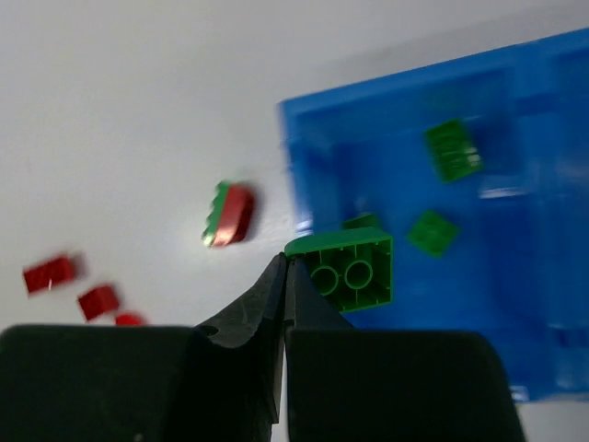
I want the one farther from the camera, the joined brick at (230, 214) or the table at (138, 92). Reply in plain English.
The table, it's more distant.
Is it pixel (470, 427) or pixel (438, 304) that's farther from the camera? Reply in plain English.
Pixel (438, 304) is more distant.
what is distance between pixel (438, 304) and the joined brick at (230, 214)
(in cm) Reply in plain English.
roughly 20.6 centimeters
